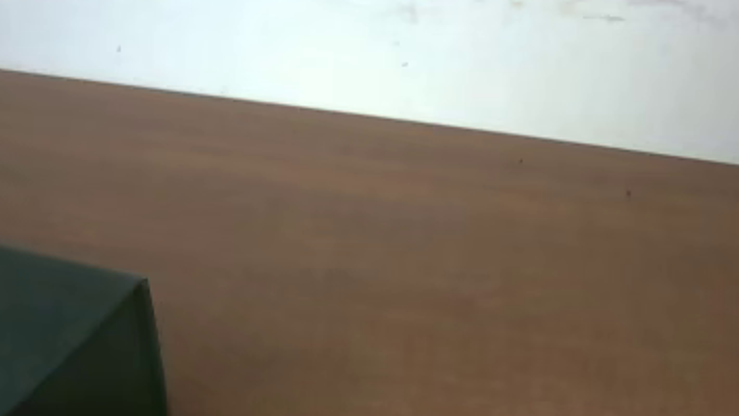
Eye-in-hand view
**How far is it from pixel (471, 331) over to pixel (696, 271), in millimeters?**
178 mm

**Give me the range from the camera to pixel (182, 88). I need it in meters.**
0.658 m

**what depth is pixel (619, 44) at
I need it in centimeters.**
57.0 cm

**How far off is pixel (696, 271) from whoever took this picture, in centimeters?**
44.1 cm

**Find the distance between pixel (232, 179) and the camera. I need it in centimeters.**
51.9 cm

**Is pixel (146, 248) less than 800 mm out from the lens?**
yes

